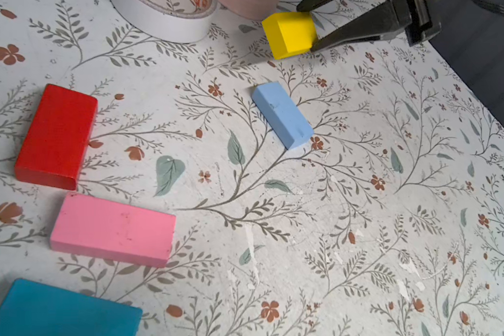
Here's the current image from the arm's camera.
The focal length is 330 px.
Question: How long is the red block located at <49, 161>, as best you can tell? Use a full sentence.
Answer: Tip to tip, the red block located at <49, 161> measures about 6.1 centimetres.

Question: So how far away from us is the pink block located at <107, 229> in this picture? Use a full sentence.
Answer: The pink block located at <107, 229> appears at a camera distance of 18.3 centimetres.

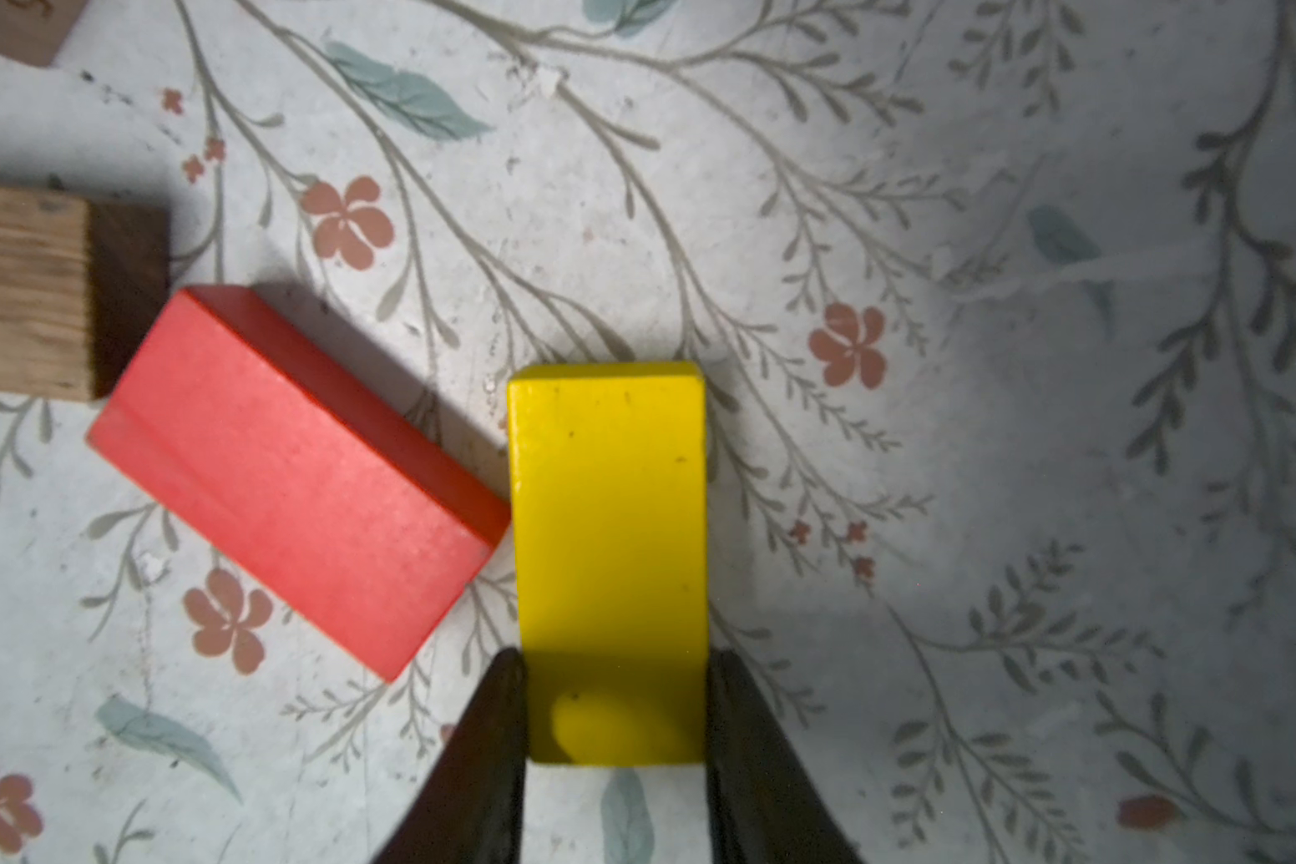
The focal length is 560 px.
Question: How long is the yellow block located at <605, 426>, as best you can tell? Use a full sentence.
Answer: Tip to tip, the yellow block located at <605, 426> measures about 6.1 centimetres.

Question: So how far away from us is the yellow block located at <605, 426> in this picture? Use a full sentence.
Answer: The yellow block located at <605, 426> appears at a camera distance of 8.4 centimetres.

